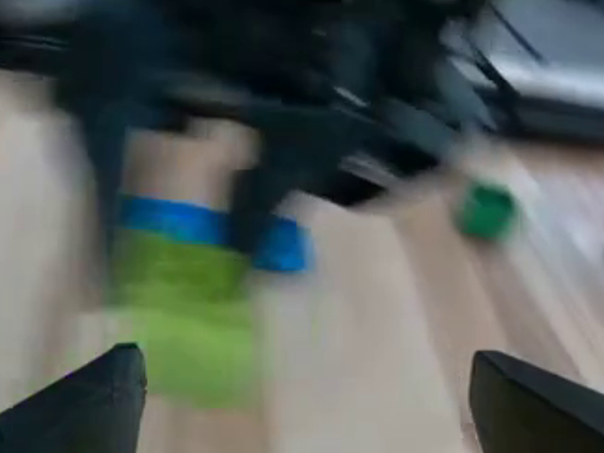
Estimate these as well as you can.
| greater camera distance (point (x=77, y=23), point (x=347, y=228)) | Point (x=347, y=228) |
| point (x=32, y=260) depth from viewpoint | 29.0 centimeters |
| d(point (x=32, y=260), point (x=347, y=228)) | 18.2 centimeters |
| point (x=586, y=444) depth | 7.6 centimeters |
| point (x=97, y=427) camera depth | 7.9 centimeters |
